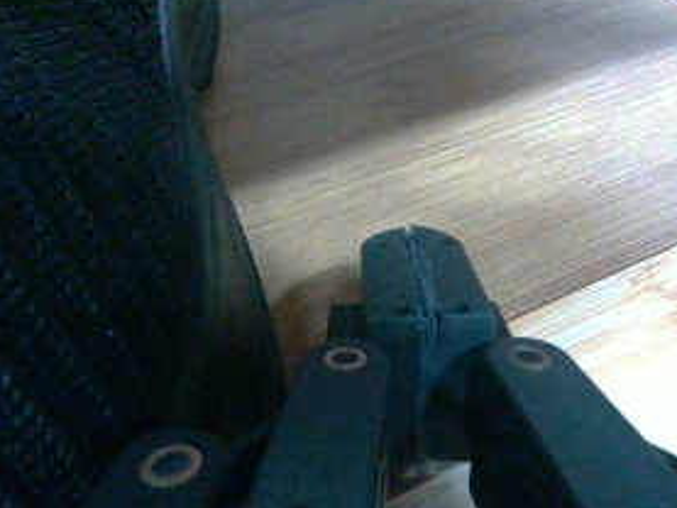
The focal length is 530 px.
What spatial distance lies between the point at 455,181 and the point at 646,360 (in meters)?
0.059

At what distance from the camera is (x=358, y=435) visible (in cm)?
5.5

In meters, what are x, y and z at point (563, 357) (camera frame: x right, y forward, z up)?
(0.030, 0.069, -0.014)

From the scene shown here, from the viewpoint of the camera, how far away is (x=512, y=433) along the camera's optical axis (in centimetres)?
6.0

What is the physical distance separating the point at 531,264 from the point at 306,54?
93mm

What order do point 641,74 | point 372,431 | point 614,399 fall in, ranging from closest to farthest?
point 372,431, point 614,399, point 641,74

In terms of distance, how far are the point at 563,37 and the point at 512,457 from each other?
0.145 m

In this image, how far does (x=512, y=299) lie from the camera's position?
0.114 m

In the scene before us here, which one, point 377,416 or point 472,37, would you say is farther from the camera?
point 472,37

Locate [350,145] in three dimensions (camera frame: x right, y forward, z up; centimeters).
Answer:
(0.3, 14.0, 2.9)

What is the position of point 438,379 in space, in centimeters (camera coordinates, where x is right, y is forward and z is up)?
(1.5, 7.6, -1.8)

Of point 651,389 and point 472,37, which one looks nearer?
point 651,389

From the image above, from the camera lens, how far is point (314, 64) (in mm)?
159

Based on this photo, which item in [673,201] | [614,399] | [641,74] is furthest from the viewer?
[641,74]

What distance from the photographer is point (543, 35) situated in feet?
0.537

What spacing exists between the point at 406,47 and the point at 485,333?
0.116 m

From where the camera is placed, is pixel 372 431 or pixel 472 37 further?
pixel 472 37

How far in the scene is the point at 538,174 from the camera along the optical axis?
13.3 centimetres

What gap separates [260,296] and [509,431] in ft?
0.203

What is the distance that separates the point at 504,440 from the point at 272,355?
0.148 ft

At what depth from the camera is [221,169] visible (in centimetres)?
13.7

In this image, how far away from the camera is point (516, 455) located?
0.195 feet

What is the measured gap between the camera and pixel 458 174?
0.439 feet
